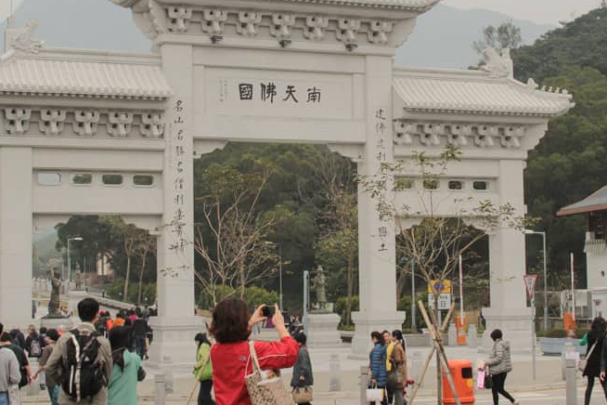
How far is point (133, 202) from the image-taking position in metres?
29.7

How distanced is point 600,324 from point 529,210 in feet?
136

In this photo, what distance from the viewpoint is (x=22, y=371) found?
1816 centimetres

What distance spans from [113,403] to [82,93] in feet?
60.2

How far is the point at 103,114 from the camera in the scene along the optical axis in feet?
96.2

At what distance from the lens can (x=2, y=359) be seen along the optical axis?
13.0 meters

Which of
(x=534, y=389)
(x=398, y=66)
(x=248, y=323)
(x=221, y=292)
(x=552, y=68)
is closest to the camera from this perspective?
(x=248, y=323)

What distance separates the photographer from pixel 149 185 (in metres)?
30.7

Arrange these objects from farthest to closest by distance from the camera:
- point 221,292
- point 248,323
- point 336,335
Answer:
point 221,292
point 336,335
point 248,323

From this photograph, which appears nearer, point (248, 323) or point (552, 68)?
point (248, 323)

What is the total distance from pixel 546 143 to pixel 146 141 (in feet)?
125

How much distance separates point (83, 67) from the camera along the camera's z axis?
2974 centimetres

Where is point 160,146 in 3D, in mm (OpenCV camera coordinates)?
(-3773, -1478, 29786)

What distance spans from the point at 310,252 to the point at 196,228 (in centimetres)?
728

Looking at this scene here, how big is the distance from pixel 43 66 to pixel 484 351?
1557 centimetres

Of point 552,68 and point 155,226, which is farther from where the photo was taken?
point 552,68

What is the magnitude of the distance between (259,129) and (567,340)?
1120cm

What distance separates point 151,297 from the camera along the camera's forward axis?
76125 millimetres

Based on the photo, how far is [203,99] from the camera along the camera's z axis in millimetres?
30503

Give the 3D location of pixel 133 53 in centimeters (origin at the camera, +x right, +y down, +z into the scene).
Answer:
(-453, -396, 3001)

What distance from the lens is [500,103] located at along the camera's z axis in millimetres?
32952

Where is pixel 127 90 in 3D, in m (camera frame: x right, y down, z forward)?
(-4.49, -2.85, 28.85)

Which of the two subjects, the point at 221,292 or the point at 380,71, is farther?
the point at 221,292
